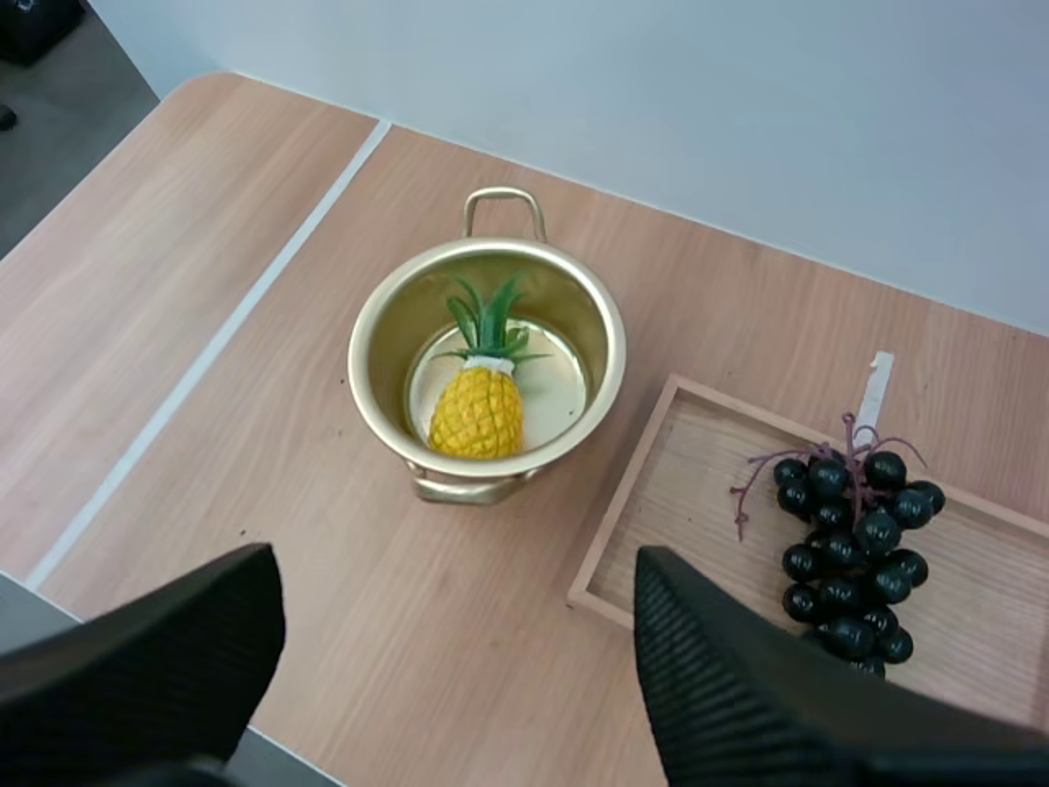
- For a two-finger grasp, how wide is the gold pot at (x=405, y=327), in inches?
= 6.4
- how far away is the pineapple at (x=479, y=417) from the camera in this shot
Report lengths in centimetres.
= 37.2
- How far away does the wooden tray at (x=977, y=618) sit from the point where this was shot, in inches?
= 14.0
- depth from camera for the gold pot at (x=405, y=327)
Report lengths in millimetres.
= 428
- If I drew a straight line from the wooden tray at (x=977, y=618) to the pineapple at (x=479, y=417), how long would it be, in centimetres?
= 30.6
